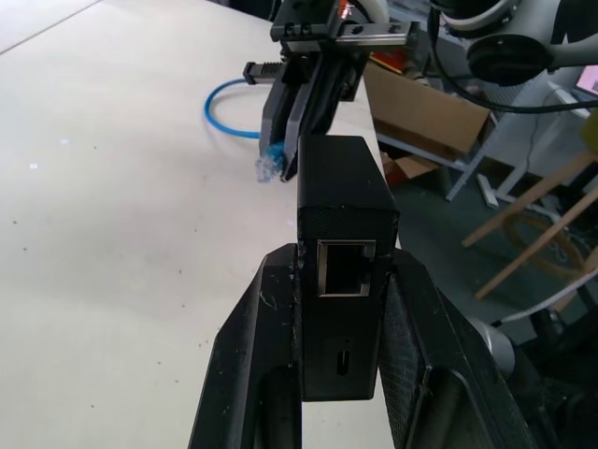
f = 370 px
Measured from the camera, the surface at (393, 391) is 2.9in away.
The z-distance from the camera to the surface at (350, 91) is 9.4in.
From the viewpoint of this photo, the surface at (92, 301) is 8.0in away.
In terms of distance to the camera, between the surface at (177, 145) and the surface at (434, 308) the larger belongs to the surface at (177, 145).
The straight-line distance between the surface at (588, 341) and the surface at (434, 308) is 23.9in.
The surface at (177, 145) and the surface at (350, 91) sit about 6.5in from each other.
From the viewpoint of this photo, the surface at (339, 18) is 7.7in away.
